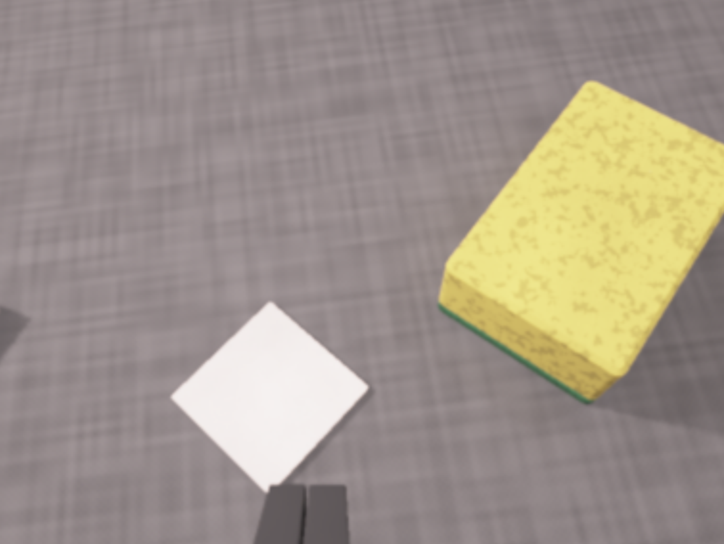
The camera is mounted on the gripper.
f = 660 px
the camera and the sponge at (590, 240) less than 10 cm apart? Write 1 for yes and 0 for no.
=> 0
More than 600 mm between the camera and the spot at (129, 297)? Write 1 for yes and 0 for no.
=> 0
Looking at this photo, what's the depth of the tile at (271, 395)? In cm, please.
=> roughly 24.9 cm
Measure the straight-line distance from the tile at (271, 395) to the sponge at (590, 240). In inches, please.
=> roughly 5.1 in
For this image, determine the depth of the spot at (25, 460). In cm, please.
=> roughly 24.2 cm
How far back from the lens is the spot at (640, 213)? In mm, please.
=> roughly 242 mm
